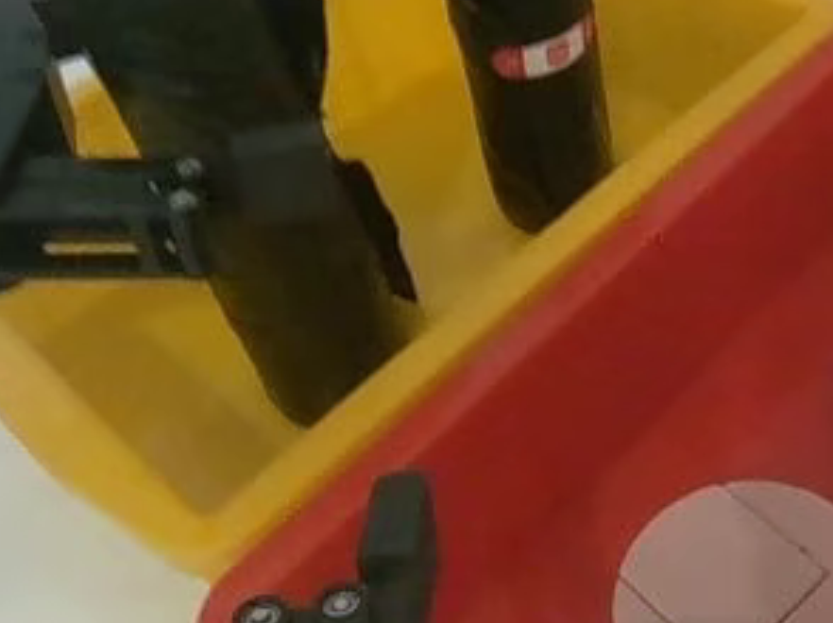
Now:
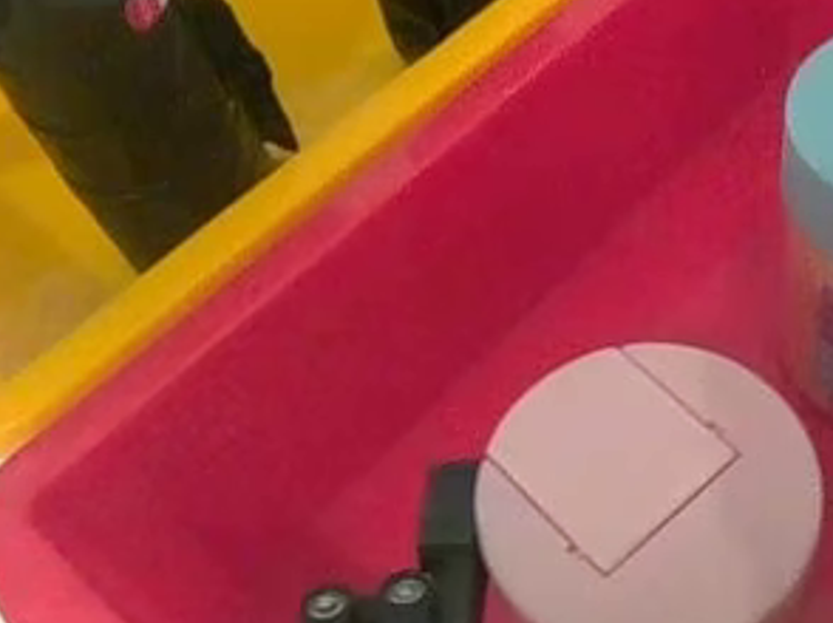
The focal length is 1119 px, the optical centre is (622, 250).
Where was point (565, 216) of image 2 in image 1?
[662, 360]
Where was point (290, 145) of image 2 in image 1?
[411, 297]
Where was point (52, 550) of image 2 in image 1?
out of view
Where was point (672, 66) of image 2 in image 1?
[754, 228]
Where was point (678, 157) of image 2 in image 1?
[757, 305]
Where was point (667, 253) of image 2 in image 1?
[749, 391]
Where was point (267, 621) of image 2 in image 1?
out of view
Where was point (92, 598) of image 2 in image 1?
out of view
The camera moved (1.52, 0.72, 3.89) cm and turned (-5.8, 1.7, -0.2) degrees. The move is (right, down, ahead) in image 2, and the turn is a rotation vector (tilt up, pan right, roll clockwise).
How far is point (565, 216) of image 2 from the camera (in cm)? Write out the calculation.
Match in image 1: (662, 360)
Lens distortion: small
With the camera's turn undone = (662, 360) rotated by (5.8, -1.7, 0.2) degrees = (628, 246)
Parallax in x = 628 - 565 = 63 px
Pixels from centre = 628 - 622 = 6 px
Depth = (focal length * move right - pixels from centre * move ahead) / parallax = (1119 * 1.52 - 6 * 3.89) / 63 = (1700.88 - 23.34) / 63 = 1677.54 / 63 = 26.6 cm
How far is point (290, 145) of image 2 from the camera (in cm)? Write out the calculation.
Match in image 1: (411, 297)
Lens distortion: small
With the camera's turn undone = (411, 297) rotated by (5.8, -1.7, 0.2) degrees = (376, 183)
Parallax in x = 376 - 290 = 86 px
Pixels from centre = 376 - 622 = -246 px
Depth = (focal length * move right - pixels from centre * move ahead) / parallax = (1119 * 1.52 - (-246) * 3.89) / 86 = (1700.88 - (-956.94)) / 86 = 2657.82 / 86 = 30.9 cm
